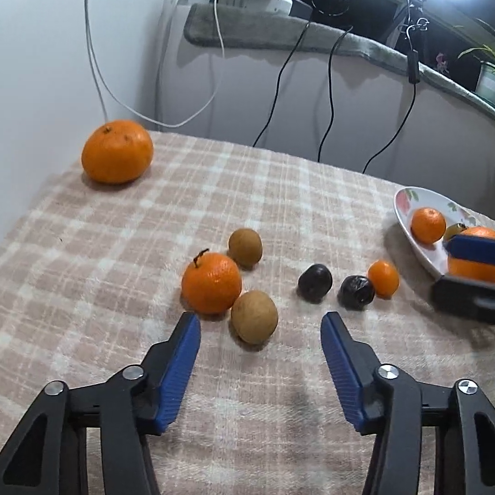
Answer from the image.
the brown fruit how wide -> 26 mm
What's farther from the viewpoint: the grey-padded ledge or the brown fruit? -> the grey-padded ledge
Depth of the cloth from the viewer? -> 196 mm
